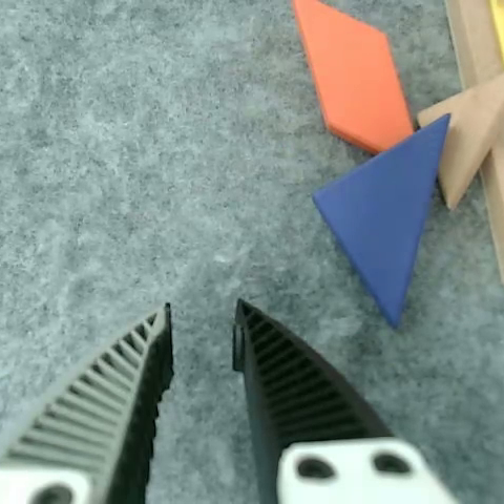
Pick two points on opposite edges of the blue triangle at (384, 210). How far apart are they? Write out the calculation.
Actual size ≈ 3.3 cm
Opposite edges: (317, 193), (424, 221)
Apparent size = √((424 − 317)² + (221 − 193)²) = 111 px
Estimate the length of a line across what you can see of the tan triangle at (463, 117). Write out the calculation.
Actual size ≈ 2.1 cm
Opposite edges: (438, 103), (496, 137)
Apparent size = √((496 − 438)² + (137 − 103)²) = 67 px
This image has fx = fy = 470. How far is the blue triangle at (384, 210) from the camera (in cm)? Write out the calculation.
Distance = focal length × actual size ÷ apparent size = 470 × 3.3 ÷ 111 = 14.0 cm
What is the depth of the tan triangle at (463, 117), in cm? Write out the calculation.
Distance = focal length × actual size ÷ apparent size = 470 × 2.1 ÷ 67 = 14.7 cm
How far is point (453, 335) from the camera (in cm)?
14.7
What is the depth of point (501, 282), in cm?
15.0
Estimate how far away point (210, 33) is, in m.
0.174
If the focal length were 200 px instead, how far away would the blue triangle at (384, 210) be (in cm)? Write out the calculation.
Distance = focal length × actual size ÷ apparent size = 200 × 3.3 ÷ 111 = 5.9 cm
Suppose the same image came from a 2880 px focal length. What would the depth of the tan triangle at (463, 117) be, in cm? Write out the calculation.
Distance = focal length × actual size ÷ apparent size = 2880 × 2.1 ÷ 67 = 90.3 cm
